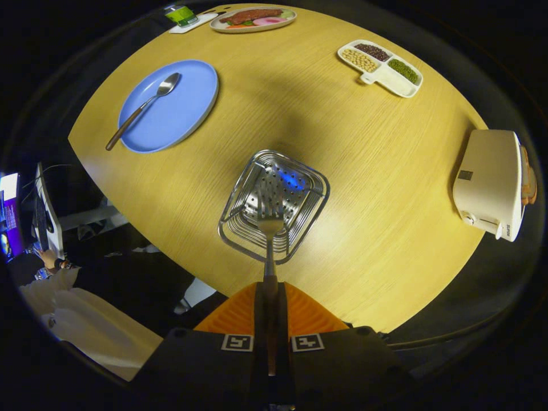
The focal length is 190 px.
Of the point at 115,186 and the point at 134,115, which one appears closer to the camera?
the point at 134,115

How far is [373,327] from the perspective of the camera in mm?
284

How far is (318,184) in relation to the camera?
23.8 centimetres

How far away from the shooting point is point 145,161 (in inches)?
10.16

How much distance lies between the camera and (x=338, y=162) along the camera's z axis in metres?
0.24

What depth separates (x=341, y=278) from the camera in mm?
266

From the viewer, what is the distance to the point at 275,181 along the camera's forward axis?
242mm

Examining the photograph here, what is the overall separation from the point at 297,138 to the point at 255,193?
104 mm

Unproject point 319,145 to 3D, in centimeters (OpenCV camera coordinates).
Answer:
(6.2, -9.5, 24.0)

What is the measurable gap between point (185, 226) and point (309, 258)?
19.8 cm

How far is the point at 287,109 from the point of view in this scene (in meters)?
0.23

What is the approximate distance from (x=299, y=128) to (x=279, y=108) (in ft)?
0.15

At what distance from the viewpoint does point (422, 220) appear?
246 mm

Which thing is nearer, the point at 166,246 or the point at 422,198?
the point at 422,198

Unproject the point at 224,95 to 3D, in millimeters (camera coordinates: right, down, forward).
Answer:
(-75, -196, 235)

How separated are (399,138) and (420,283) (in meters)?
0.32

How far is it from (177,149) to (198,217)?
0.13 m

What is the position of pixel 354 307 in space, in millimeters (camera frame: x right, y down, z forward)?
(152, 217, 275)

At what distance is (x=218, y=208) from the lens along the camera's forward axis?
0.26 metres

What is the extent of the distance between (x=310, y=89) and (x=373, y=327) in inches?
21.29

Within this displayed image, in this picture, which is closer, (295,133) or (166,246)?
(295,133)
